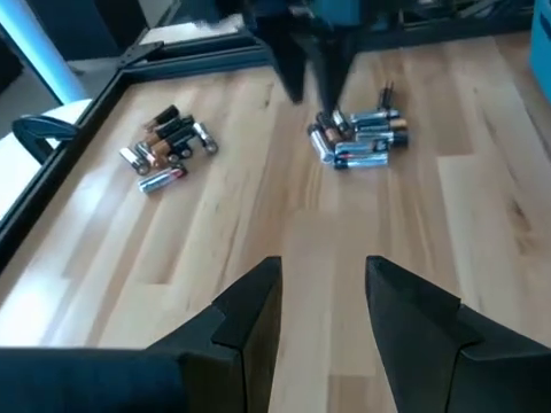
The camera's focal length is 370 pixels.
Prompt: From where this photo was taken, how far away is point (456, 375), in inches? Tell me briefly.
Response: Measured from the camera, point (456, 375) is 2.3 in away.

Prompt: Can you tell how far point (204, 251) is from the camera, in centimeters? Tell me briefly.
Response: The distance from the camera to point (204, 251) is 32.3 cm.

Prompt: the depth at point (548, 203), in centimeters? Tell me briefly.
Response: Point (548, 203) lies at roughly 27.0 cm from the camera.

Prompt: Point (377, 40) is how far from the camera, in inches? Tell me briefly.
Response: Point (377, 40) has a depth from the camera of 18.2 in.

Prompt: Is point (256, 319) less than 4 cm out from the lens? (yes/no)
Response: no

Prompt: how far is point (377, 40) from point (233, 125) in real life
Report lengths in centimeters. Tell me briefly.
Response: Straight-line distance, point (233, 125) to point (377, 40): 21.2 cm.

